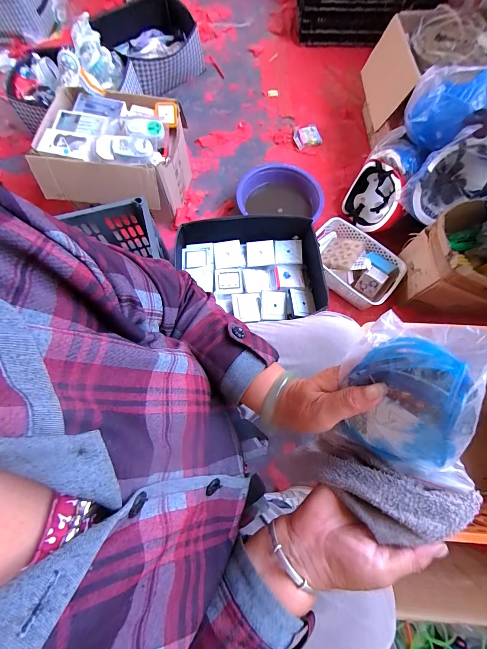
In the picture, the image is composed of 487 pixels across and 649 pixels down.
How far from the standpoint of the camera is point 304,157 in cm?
118.1

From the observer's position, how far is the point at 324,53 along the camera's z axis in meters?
1.37

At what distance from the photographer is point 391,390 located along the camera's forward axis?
230 mm

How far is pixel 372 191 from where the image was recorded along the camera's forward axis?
1.02m

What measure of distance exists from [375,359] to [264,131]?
50.77 inches

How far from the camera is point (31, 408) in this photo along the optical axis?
144mm

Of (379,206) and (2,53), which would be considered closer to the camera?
(379,206)

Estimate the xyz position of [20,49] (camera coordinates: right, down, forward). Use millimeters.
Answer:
(-1202, -1484, 1534)

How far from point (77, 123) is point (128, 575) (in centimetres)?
110.7

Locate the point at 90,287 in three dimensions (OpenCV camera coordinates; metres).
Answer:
(-0.109, -0.027, 0.203)

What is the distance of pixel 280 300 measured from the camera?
0.84 metres

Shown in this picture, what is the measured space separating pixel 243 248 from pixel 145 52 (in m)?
1.24

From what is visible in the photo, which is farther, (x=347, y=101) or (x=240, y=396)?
(x=347, y=101)

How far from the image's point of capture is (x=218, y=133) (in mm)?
1188

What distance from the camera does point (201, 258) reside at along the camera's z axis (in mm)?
891

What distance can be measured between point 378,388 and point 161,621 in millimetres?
237

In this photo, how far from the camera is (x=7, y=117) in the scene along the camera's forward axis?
1.27 meters

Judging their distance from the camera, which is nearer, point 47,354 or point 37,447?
point 37,447

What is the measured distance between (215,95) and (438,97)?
1.05 meters

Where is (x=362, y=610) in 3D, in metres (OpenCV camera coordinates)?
(0.133, 0.321, 0.319)

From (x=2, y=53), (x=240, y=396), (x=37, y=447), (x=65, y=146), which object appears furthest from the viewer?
(x=2, y=53)

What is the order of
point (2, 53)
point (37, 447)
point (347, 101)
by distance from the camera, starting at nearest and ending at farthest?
point (37, 447) < point (347, 101) < point (2, 53)

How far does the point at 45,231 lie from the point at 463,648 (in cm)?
90.9
